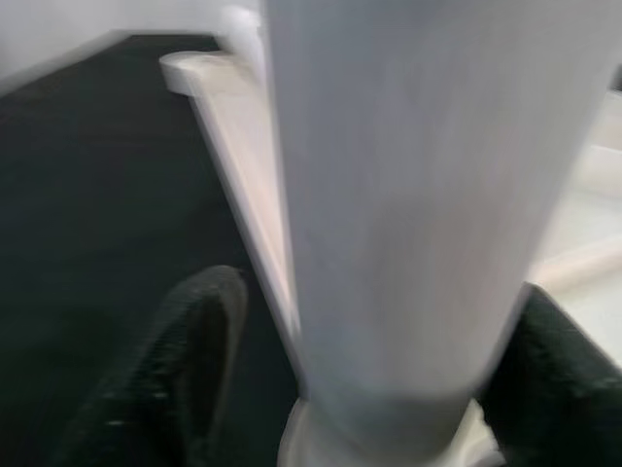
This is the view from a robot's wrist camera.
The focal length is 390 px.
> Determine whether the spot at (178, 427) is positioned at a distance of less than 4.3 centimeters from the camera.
no
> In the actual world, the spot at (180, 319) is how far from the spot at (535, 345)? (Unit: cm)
6.0 centimeters
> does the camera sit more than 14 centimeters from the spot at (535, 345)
no
